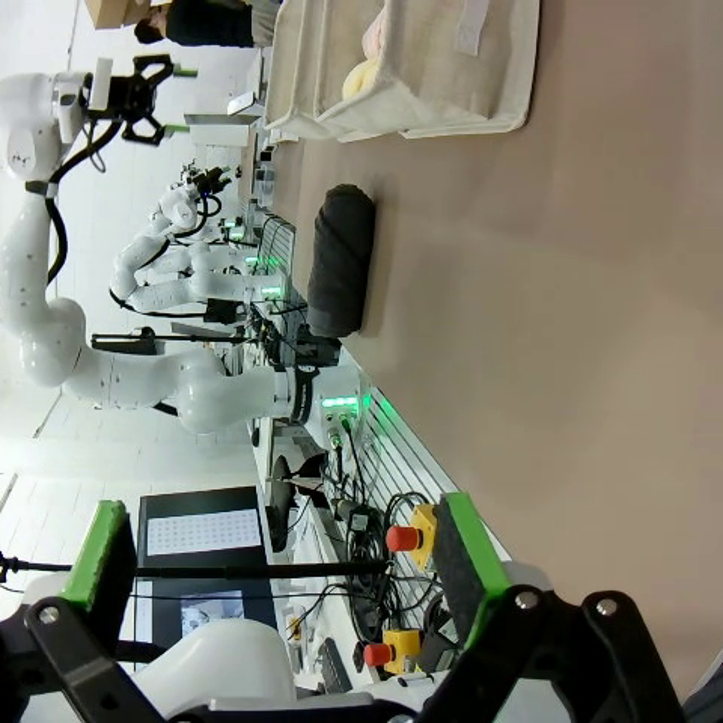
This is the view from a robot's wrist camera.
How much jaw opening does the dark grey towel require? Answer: 2.9 inches
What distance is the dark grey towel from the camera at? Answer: 27.7 inches
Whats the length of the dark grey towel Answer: 8.3 inches
